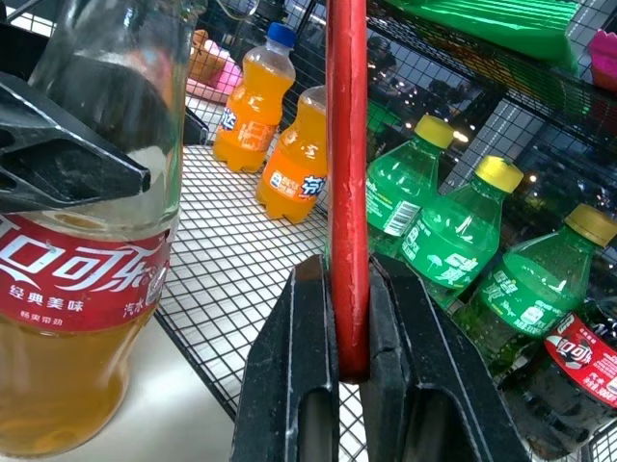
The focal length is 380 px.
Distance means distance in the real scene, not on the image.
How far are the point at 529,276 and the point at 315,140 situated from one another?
206 millimetres

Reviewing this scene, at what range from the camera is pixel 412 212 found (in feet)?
0.997

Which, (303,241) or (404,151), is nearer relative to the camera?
(404,151)

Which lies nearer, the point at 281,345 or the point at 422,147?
the point at 281,345

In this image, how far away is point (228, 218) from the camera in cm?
35.2

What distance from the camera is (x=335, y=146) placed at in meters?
0.074

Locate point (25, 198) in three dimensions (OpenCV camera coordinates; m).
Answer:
(-0.064, -0.007, 0.085)

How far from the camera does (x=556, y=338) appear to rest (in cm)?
26.9

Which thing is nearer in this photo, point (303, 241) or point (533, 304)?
point (533, 304)

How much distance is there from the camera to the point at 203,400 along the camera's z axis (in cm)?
19.8

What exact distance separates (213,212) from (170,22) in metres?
0.258

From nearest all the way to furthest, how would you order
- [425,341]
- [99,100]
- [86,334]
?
[425,341]
[99,100]
[86,334]

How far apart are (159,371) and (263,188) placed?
8.65 inches

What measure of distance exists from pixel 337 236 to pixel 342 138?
0.75 inches

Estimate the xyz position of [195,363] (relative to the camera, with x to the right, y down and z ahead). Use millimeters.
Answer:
(-61, 75, 211)

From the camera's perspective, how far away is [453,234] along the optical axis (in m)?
0.269

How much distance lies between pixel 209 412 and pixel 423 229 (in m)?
0.188

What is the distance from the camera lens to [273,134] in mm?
432

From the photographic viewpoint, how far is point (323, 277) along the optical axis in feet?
0.264

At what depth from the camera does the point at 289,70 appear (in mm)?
399

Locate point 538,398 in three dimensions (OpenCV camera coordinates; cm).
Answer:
(17.2, 12.5, 27.5)

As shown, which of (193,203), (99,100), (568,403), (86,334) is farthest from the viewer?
(193,203)

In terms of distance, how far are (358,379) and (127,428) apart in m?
0.149
